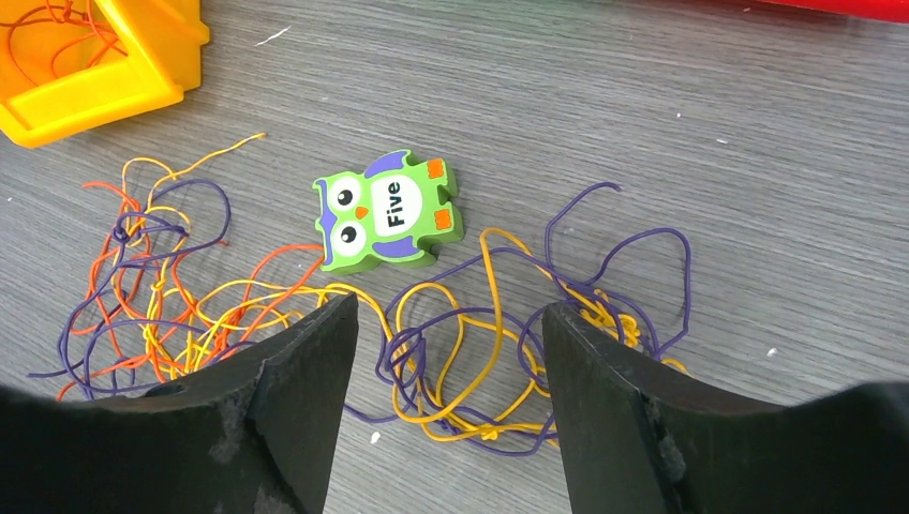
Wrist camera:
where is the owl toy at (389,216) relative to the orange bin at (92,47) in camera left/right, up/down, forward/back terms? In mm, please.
Right by 220 mm / down by 126 mm / back by 99 mm.

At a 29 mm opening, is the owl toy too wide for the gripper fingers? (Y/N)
Y.

